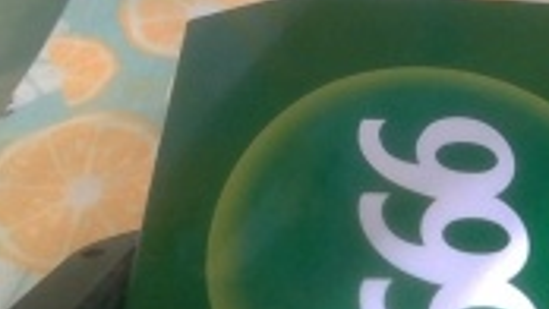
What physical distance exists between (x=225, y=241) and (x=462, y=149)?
0.03 m

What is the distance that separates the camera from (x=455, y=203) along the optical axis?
3.02 inches

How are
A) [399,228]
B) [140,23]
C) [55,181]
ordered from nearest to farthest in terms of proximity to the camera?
[399,228], [55,181], [140,23]

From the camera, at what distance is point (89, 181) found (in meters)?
0.19

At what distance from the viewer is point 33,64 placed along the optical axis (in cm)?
21.8

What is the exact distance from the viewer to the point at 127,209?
179mm

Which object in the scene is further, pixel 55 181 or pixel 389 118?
pixel 55 181

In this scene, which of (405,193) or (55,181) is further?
(55,181)

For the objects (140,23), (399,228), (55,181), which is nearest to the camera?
(399,228)

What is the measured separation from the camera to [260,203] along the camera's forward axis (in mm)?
81

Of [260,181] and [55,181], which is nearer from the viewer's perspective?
[260,181]

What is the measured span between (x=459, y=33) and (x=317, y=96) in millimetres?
22

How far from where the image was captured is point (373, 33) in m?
0.09

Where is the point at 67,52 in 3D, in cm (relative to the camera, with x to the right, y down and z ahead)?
(-6.1, -3.0, 21.9)

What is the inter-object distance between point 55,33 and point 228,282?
0.559 ft

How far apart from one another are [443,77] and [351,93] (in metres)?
0.01

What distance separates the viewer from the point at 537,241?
0.07m

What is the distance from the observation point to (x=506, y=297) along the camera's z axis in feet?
0.23

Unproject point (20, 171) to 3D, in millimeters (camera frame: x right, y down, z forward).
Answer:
(-65, 5, 188)

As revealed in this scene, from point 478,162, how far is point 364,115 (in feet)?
0.05

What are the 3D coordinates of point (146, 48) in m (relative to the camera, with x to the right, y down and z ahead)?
(-0.038, -0.032, 0.220)

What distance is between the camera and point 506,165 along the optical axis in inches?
3.12
